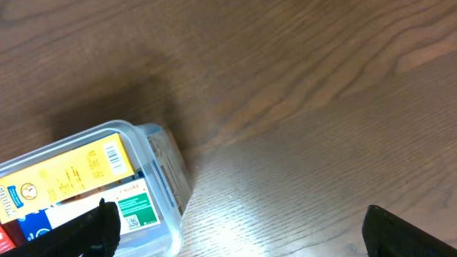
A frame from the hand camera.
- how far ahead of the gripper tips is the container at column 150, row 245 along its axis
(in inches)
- In the gripper's forward direction, the gap from the tips to the container at column 150, row 245 measures 4.4 in.
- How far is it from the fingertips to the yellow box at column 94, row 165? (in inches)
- Distance from the claw tips to the yellow box at column 94, row 165 is estimated at 7.1 in.
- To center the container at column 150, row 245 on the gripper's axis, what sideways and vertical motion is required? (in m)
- In the tool frame, pointing the fingers straight at the container at column 150, row 245 calls for a shift of 0.095 m to the left and 0.142 m down.
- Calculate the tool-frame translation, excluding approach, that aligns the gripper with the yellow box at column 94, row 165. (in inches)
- To center the yellow box at column 94, row 165 on the tool axis, the gripper moves 5.1 in to the left and 1.8 in down.
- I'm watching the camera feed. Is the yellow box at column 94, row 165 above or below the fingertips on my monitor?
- In the photo, the yellow box at column 94, row 165 is above the fingertips.
